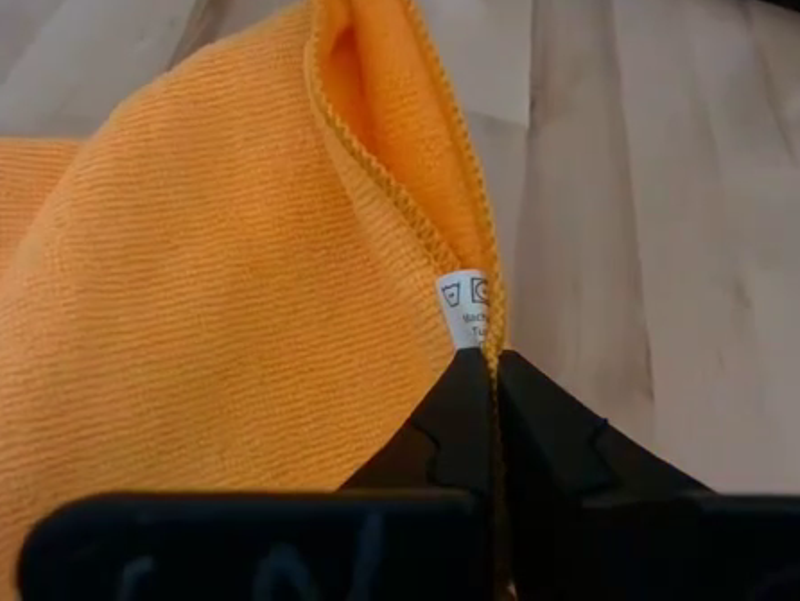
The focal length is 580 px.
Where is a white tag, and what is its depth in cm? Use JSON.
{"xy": [461, 286], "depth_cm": 11.0}
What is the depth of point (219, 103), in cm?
15.5
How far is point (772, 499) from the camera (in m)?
0.036
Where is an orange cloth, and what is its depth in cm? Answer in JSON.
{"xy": [155, 316], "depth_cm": 14.1}
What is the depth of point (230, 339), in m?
0.147
